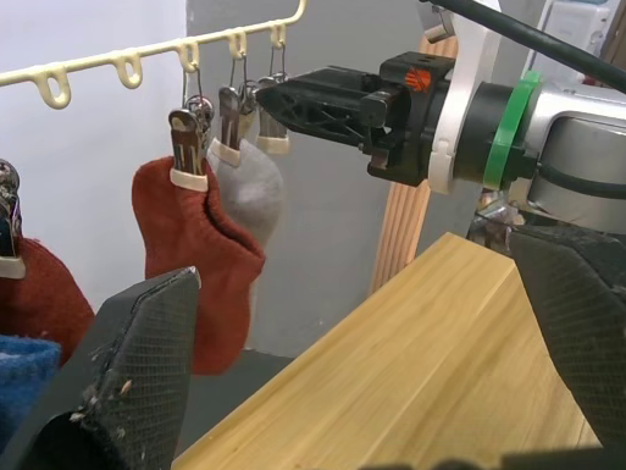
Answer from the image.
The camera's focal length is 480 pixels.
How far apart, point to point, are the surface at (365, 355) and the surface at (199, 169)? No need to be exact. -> 283 millimetres
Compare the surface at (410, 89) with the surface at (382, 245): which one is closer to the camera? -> the surface at (410, 89)
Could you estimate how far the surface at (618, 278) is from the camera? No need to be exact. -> 72 millimetres
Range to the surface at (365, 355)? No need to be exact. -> 451 millimetres
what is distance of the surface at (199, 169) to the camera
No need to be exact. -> 230 millimetres
